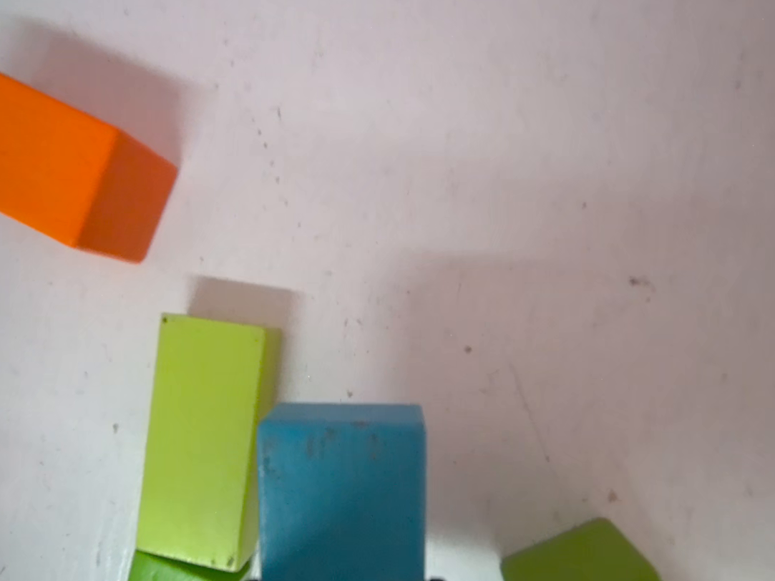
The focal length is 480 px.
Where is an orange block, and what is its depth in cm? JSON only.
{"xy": [49, 164], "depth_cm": 11.5}
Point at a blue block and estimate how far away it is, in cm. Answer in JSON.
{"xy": [340, 456], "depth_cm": 8.1}
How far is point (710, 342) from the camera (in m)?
0.120
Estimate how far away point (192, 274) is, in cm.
13.8
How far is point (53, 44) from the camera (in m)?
0.145
